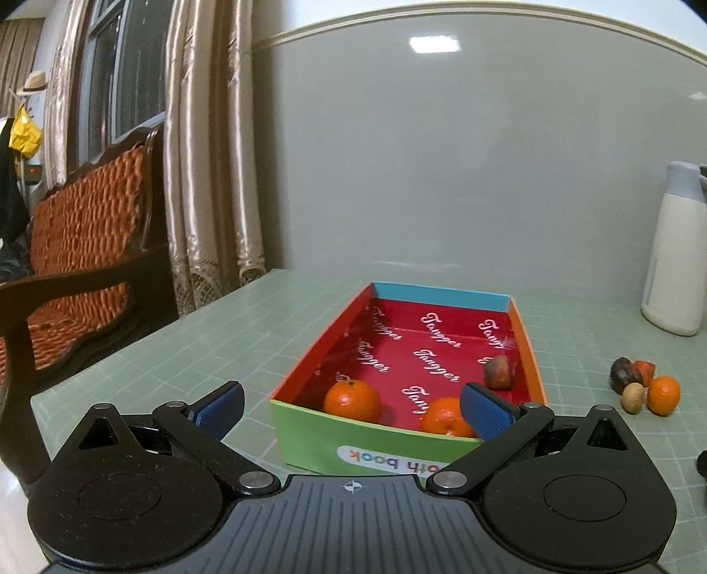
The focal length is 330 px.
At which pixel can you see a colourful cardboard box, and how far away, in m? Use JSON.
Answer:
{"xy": [309, 436], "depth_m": 0.184}

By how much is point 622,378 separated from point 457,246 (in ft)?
1.27

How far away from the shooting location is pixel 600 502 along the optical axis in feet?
0.14

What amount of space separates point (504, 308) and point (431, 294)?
0.09 metres

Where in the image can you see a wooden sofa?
(84, 265)

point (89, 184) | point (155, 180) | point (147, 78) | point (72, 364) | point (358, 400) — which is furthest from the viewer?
point (147, 78)

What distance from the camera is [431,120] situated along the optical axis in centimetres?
51.1

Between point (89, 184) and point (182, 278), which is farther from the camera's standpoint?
point (89, 184)

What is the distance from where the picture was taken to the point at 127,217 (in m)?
0.67

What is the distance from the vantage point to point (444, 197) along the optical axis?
0.55 m

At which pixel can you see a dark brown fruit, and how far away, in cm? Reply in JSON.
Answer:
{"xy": [498, 371], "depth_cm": 26.4}

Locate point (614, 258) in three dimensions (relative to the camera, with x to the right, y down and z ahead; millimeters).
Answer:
(467, -81, 446)

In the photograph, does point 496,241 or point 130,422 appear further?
point 496,241

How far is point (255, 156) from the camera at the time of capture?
67.8 centimetres

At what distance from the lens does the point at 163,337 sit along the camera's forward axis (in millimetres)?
380

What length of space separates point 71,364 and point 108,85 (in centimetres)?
153.4

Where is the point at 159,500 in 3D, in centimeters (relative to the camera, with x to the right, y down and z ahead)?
(-3.7, 3.8, 4.7)

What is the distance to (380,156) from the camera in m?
0.57

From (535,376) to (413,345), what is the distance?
6.62 inches

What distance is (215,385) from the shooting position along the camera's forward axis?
293 millimetres
